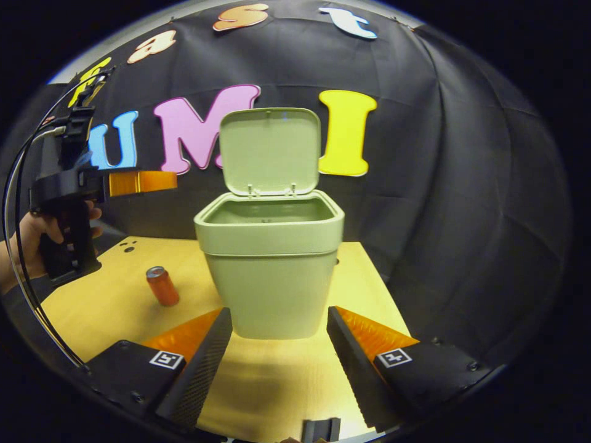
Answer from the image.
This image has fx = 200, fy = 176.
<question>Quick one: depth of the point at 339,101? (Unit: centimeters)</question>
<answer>approx. 45.5 centimetres</answer>
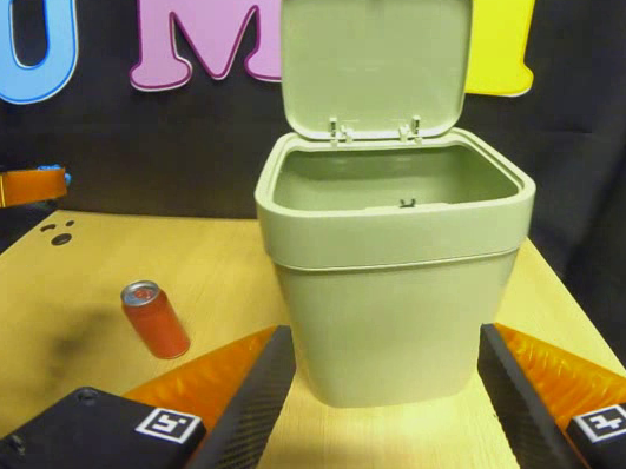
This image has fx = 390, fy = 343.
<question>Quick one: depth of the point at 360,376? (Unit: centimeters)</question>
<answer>approx. 34.8 centimetres</answer>
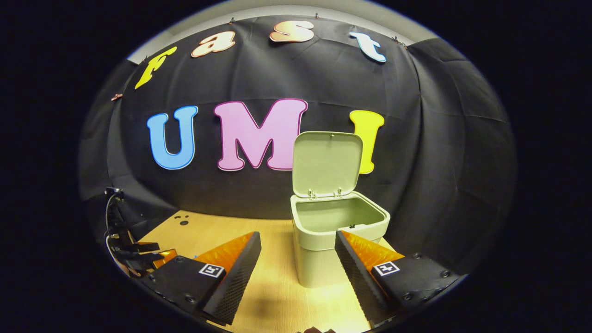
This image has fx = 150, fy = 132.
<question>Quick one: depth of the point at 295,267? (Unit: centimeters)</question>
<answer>approx. 42.4 centimetres</answer>
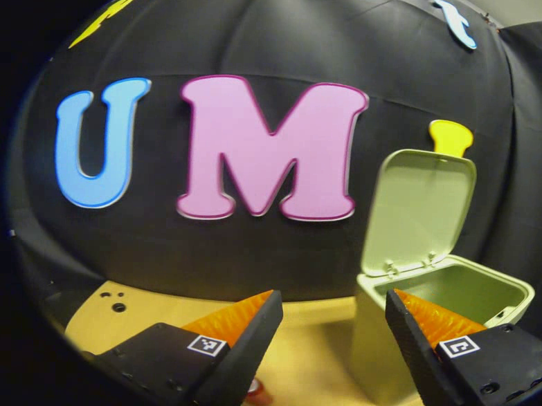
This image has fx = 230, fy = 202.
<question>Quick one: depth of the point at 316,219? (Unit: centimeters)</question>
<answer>approx. 45.0 centimetres</answer>
